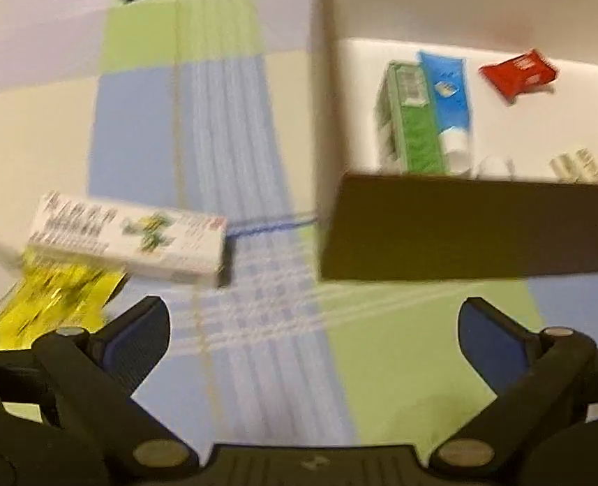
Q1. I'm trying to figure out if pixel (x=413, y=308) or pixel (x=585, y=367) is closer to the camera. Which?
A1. pixel (x=585, y=367)

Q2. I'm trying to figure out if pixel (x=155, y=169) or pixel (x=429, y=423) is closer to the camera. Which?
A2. pixel (x=429, y=423)

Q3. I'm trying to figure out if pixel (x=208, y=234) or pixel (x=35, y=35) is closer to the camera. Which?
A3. pixel (x=208, y=234)

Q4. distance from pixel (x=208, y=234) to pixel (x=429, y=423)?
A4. approx. 0.180 m

